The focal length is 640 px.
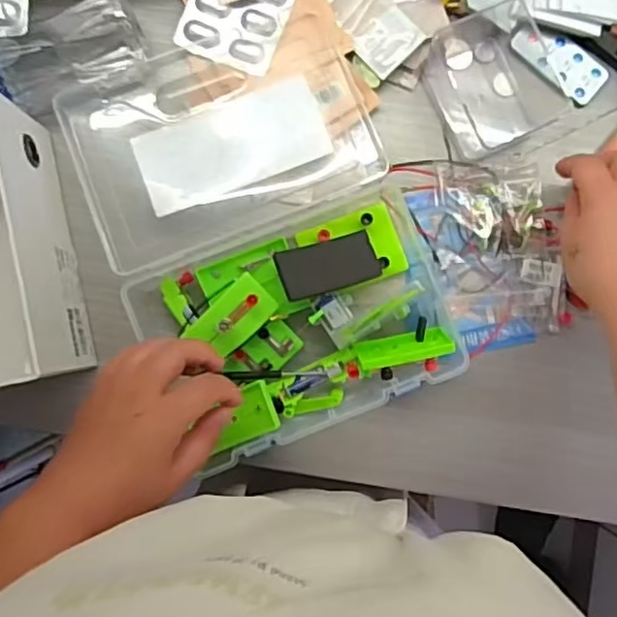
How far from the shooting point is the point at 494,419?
562mm

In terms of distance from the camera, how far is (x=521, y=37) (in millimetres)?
533

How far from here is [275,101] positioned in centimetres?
51.3

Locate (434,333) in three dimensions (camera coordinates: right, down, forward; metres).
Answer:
(0.104, 0.019, 0.522)

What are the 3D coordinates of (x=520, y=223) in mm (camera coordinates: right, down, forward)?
(175, -71, 517)

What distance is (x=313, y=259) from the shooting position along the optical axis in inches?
19.69

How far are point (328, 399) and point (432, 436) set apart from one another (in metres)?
0.10

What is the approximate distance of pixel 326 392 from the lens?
52.7 centimetres

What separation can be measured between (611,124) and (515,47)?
10.8 centimetres

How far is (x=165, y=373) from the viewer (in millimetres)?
419

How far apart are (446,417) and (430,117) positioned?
0.850 ft

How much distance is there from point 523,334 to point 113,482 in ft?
1.09

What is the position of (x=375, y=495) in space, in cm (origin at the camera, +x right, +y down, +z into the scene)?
(5.9, 15.8, 55.7)

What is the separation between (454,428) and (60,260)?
1.156 feet

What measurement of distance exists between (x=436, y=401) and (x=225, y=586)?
0.976 ft

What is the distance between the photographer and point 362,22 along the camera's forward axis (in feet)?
1.72

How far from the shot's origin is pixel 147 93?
0.53m

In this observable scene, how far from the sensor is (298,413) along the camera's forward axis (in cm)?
52.0
